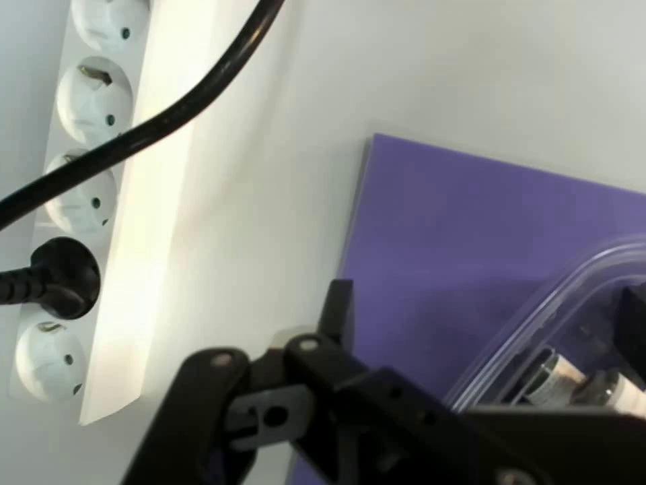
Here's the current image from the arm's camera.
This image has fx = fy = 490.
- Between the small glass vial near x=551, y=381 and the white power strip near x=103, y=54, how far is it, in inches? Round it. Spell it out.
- Ten inches.
